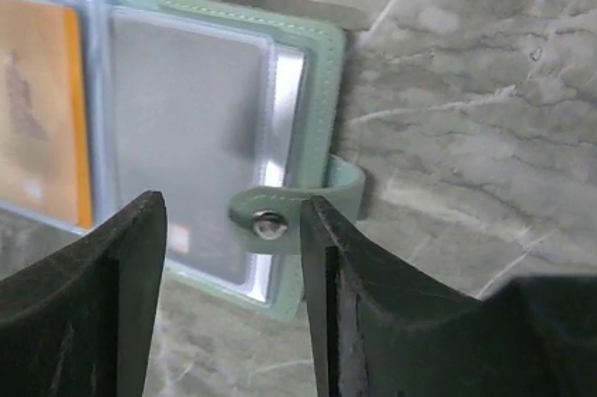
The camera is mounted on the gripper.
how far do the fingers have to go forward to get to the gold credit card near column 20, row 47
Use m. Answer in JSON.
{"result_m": 0.070}
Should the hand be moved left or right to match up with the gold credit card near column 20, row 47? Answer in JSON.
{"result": "left"}
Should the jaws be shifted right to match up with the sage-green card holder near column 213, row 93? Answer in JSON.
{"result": false}
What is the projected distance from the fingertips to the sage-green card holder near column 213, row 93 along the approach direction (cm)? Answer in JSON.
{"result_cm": 4.3}
